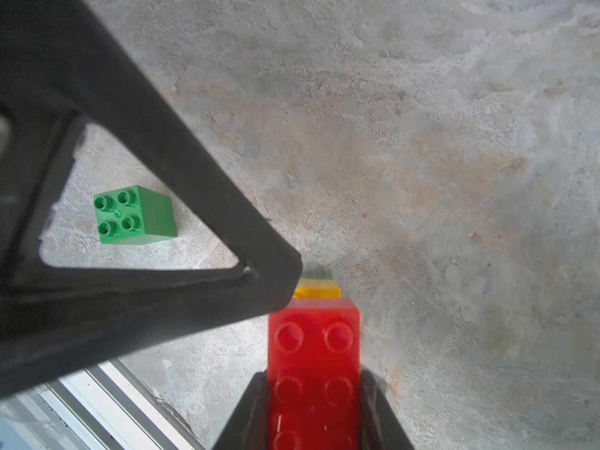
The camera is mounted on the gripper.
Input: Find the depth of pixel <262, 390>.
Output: 8 centimeters
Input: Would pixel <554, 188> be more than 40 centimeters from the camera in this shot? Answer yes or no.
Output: no
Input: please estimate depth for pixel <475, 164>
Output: 20 centimeters
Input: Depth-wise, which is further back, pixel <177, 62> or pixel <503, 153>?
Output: pixel <177, 62>
